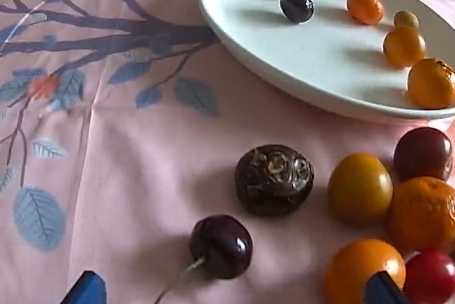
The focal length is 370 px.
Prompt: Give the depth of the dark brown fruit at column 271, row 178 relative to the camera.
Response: That's 18.5 cm.

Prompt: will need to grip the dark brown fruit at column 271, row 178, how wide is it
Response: Approximately 4.1 cm.

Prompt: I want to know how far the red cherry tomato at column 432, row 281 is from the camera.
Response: Roughly 15.7 cm from the viewpoint.

